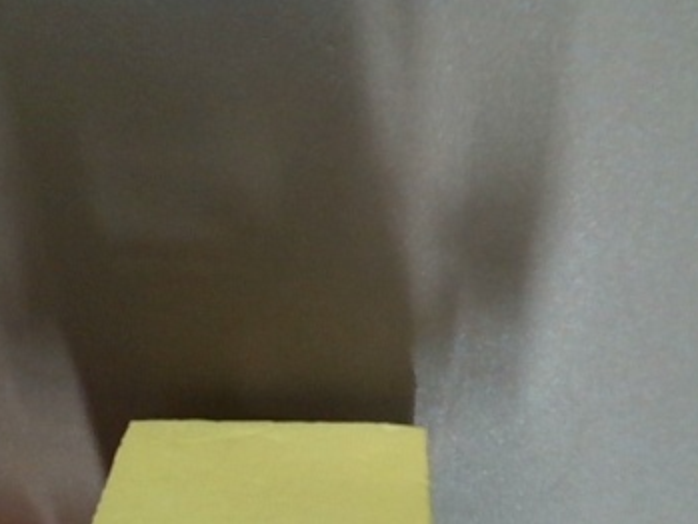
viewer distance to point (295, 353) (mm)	163
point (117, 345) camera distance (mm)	163
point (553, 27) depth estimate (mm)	138
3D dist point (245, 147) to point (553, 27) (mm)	59
